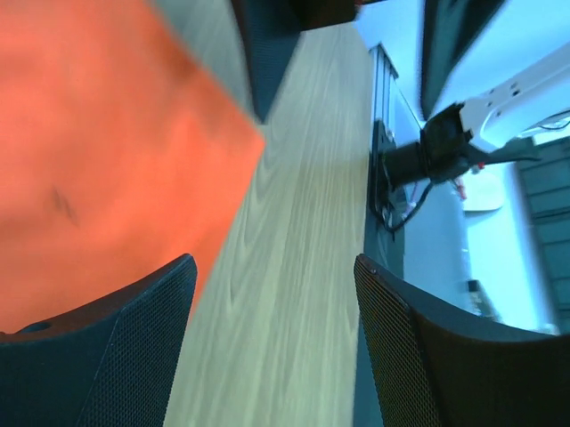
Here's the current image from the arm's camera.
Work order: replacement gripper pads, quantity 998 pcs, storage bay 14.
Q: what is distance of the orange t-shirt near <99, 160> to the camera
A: 19.8 centimetres
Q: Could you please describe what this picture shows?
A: A blurry, tilted view from a gripper camera shows a bright orange-red item that looks like fabric on a wood-grain surface, with dark gripper fingers at the edges and black and white equipment in the background.
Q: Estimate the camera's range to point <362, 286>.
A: 13.5 centimetres
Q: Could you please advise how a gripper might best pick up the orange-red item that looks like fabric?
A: Gently pinch an edge and lift slowly.
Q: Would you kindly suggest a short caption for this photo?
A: Gripper above an orange-red item on a table
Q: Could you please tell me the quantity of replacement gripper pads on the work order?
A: 998 pcs
